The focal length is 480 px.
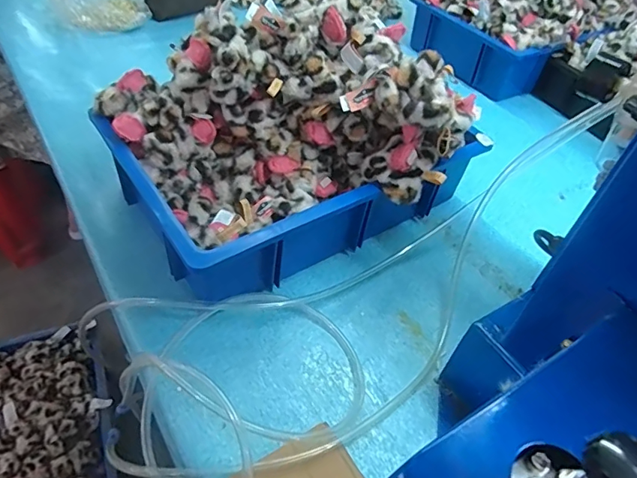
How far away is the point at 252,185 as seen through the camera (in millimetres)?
594

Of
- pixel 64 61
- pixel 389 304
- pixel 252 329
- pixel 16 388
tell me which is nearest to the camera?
pixel 252 329

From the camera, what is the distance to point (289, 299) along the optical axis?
0.56 m

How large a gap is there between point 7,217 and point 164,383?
49.21 inches

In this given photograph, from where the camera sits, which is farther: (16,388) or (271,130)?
(16,388)

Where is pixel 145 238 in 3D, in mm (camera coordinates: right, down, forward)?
(-216, -1, 594)

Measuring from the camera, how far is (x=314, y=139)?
1.857 feet

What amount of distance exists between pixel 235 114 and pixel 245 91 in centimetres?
3.8

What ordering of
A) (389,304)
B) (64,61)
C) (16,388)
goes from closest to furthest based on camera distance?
(389,304), (64,61), (16,388)

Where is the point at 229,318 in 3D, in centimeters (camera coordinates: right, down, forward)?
(-9.8, 8.8, 53.1)

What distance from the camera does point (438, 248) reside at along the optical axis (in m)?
0.65

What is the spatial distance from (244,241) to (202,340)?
0.12 meters

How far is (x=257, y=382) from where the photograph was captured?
1.605 ft

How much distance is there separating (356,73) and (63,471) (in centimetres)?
88.4

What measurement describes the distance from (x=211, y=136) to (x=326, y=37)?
0.18 m

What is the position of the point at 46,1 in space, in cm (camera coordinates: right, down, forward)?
(-61.5, -53.8, 105.1)

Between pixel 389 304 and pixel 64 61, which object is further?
pixel 64 61

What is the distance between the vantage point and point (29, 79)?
0.83 meters

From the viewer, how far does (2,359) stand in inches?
40.26

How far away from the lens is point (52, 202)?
4.737 ft

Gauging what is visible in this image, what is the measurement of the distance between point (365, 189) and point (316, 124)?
100 millimetres

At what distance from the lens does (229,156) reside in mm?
601
